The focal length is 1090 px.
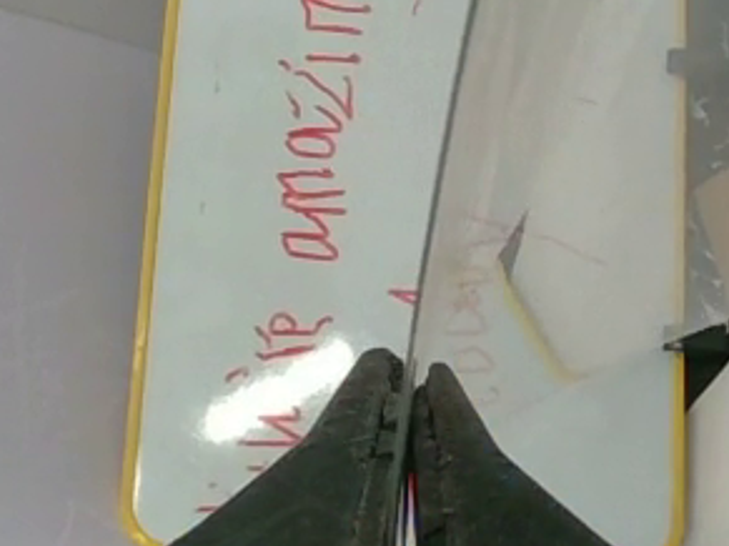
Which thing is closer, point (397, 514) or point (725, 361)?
point (397, 514)

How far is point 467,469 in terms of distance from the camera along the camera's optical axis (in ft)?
0.328

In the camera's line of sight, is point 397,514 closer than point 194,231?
Yes

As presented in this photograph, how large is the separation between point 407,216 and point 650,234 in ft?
0.406

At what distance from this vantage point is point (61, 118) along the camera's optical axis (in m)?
0.615

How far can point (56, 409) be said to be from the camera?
1.761ft

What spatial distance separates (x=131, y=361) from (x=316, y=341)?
0.330 ft

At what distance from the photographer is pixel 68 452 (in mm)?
532

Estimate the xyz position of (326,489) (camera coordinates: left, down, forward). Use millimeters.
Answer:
(3, 19, 96)

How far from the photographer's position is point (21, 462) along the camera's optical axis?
0.515 metres

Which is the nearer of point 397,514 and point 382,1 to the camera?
point 397,514

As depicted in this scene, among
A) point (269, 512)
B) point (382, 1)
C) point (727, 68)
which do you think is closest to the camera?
point (269, 512)

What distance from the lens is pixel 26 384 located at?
1.752ft

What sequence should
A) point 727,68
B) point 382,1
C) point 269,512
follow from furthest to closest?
point 382,1 → point 727,68 → point 269,512

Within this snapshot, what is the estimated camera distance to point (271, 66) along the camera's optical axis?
570 millimetres

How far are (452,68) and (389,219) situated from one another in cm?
8.9

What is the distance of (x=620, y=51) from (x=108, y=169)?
28.9 cm

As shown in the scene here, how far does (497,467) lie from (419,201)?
466 millimetres

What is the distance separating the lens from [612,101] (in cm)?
53.4

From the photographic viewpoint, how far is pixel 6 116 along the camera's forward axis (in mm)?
596

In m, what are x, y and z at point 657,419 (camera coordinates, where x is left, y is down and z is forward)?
(-0.150, 0.075, 0.547)

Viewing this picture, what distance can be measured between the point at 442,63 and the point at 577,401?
0.191 meters

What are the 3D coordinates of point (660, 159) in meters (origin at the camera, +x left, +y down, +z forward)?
(-0.149, -0.057, 0.535)
